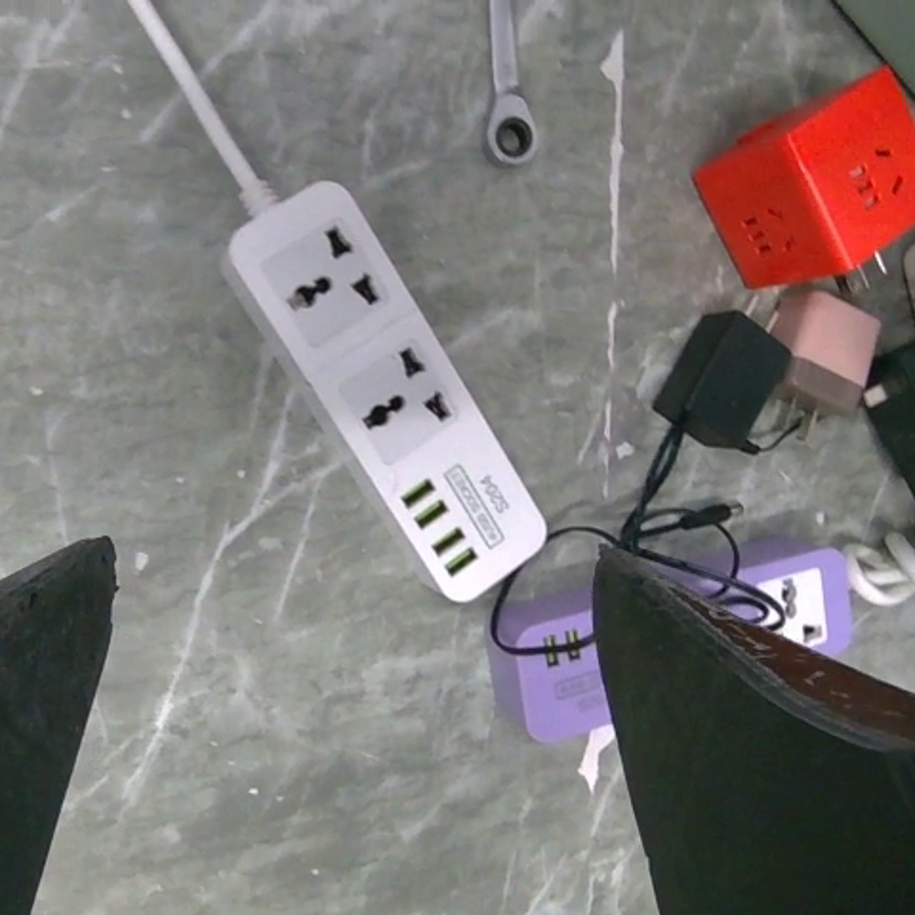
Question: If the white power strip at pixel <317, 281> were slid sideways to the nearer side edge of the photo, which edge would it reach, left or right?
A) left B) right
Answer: A

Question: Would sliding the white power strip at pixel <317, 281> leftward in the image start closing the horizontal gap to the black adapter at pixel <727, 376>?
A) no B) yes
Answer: A

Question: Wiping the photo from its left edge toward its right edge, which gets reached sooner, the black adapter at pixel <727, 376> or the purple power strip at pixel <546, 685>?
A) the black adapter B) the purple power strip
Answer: B

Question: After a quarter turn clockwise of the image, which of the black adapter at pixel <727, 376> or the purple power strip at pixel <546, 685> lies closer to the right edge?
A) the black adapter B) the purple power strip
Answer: A

